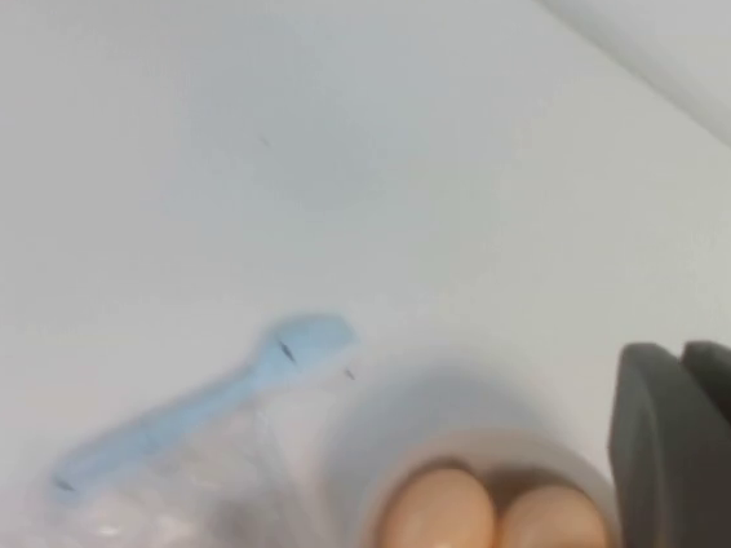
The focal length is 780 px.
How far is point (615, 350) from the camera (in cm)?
40.2
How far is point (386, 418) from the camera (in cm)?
37.7
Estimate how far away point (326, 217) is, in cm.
44.0
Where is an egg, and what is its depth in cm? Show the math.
Location: (441, 512)
Edge pixels: (388, 509), (492, 509)
Apparent size = 492 - 388 = 104 px
Physical size: about 4.3 cm
Depth = focal length * physical size / apparent size = 780 * 4.3 / 104 = 32.2 cm
